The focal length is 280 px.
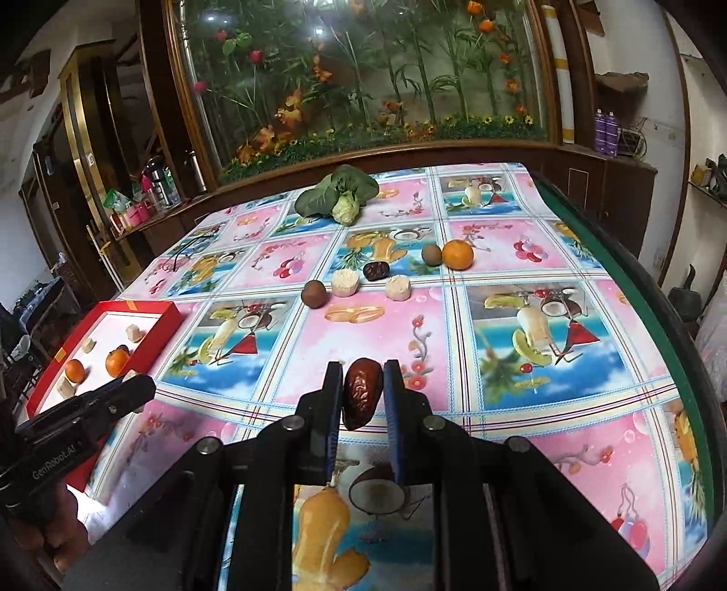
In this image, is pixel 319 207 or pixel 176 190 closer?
pixel 319 207

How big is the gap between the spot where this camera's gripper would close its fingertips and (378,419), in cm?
4.9

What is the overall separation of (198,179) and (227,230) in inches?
47.79

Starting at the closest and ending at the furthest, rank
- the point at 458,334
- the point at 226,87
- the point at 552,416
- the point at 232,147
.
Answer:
1. the point at 552,416
2. the point at 458,334
3. the point at 226,87
4. the point at 232,147

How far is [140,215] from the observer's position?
1336 mm

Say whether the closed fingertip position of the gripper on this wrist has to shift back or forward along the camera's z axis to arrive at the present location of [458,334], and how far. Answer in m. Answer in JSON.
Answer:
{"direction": "forward", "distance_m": 0.071}

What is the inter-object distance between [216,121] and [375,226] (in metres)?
1.379

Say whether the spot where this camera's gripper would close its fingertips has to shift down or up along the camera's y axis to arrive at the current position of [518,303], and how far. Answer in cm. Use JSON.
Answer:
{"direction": "up", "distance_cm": 3.4}

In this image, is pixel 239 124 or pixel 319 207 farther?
pixel 239 124

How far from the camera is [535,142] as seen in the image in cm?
90.6

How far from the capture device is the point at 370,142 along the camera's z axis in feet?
3.708

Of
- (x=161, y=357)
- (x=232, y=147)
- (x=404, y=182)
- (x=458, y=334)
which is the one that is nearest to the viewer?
(x=458, y=334)

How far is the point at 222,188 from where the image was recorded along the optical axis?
128.7cm

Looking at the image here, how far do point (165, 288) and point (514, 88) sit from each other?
145.5cm

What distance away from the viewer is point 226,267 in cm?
38.7

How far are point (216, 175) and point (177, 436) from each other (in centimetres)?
152.5

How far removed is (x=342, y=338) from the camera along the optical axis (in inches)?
8.75

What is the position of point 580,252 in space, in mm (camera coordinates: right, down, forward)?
(253, -54, 244)

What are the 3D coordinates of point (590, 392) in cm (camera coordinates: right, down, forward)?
(15.2, 6.1, 12.9)

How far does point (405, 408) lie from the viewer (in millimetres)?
81

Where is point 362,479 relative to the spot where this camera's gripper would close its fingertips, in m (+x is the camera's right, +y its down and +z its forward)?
(0.000, 0.062, 0.002)

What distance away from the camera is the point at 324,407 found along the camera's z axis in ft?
0.269

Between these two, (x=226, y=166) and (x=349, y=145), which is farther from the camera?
(x=226, y=166)

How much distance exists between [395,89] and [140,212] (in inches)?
65.11

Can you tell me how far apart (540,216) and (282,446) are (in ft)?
1.359

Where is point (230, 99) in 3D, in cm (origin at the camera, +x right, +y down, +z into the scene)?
(-66.4, -102.3, 104.2)

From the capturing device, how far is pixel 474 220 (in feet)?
1.131
